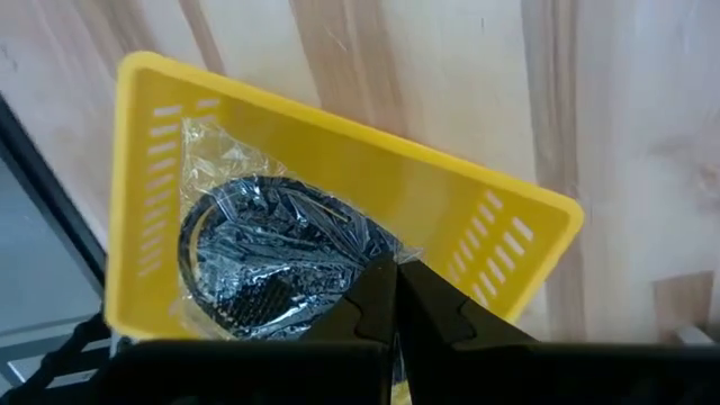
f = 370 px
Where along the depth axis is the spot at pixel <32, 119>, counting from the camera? 17.1 centimeters
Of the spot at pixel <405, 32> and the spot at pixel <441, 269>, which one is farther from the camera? The spot at pixel <441, 269>
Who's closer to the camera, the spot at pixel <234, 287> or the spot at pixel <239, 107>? The spot at pixel <234, 287>
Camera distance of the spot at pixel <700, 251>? 18.7 centimeters
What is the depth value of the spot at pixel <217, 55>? 15.7 centimeters
